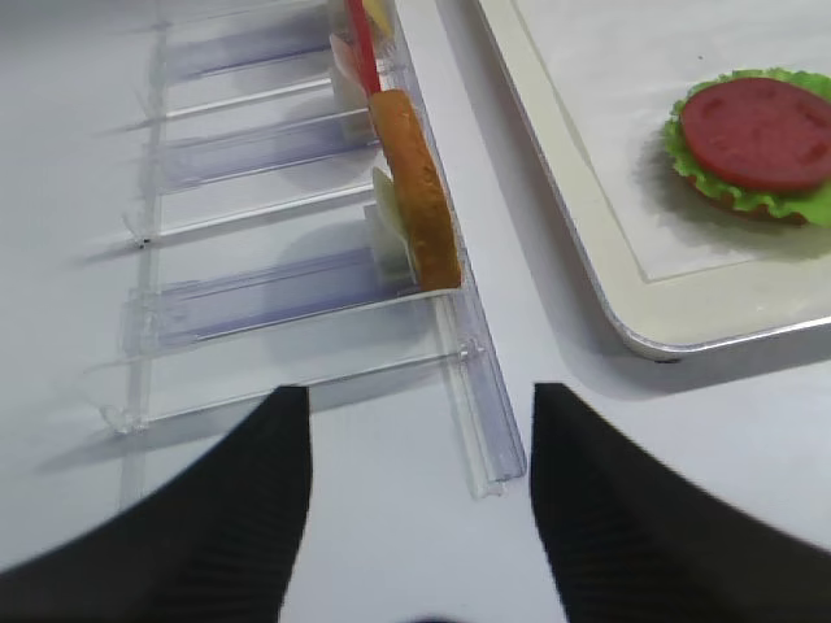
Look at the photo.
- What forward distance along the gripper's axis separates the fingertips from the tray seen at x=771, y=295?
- 18 cm
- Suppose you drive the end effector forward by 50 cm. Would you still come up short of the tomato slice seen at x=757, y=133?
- no
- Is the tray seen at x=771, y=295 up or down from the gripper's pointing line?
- down
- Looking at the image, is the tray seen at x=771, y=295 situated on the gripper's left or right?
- right
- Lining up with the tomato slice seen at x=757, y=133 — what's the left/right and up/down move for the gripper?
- 18 cm to the right and 2 cm up
